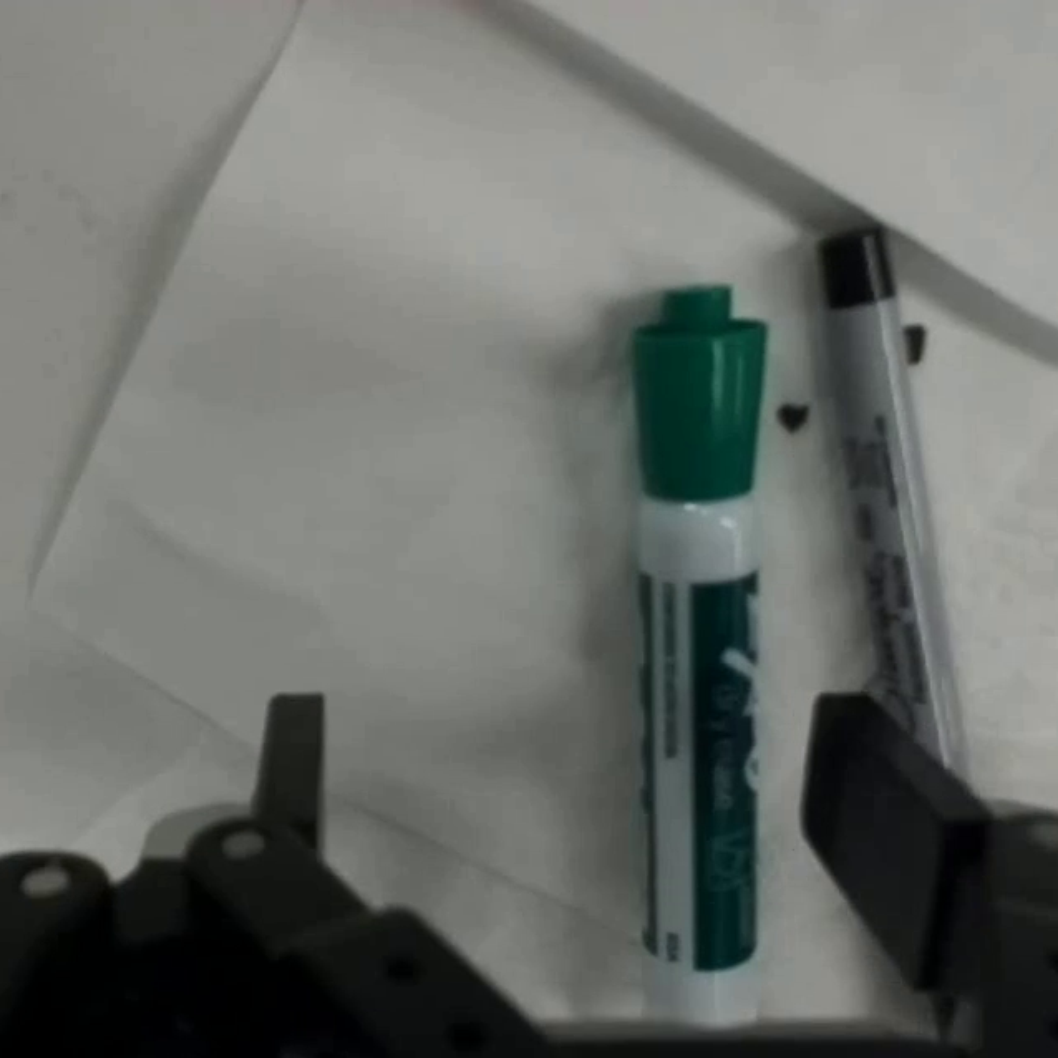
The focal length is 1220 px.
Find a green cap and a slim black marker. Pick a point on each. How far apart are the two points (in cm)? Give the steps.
Green cap: pixel (703, 405), depth ≈ 16.6 cm
Slim black marker: pixel (884, 483), depth ≈ 17.6 cm
Gap across the image ≈ 3.1 cm
Depth gap = 17.6 - 16.6 = 1.0 cm
Distance = sqrt(gap across the image^2 + depth gap^2) = sqrt(3.1^2 + 1.0^2) = 3.3 cm
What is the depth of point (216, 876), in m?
0.116
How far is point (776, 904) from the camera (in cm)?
20.7
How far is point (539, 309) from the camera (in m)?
0.178
